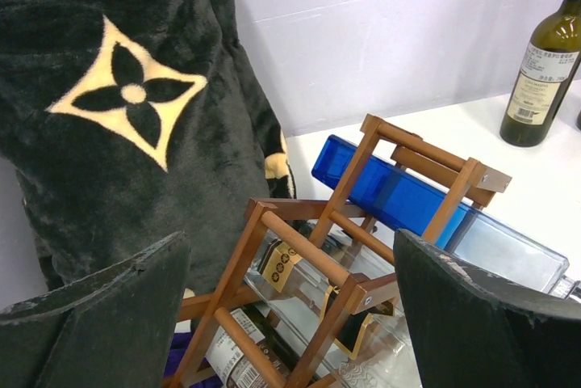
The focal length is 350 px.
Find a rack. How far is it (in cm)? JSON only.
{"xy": [471, 179], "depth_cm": 30.1}
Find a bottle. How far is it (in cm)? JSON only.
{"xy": [562, 35], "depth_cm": 49.0}
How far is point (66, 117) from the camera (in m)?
0.342
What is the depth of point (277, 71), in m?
0.657
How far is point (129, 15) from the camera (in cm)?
34.2
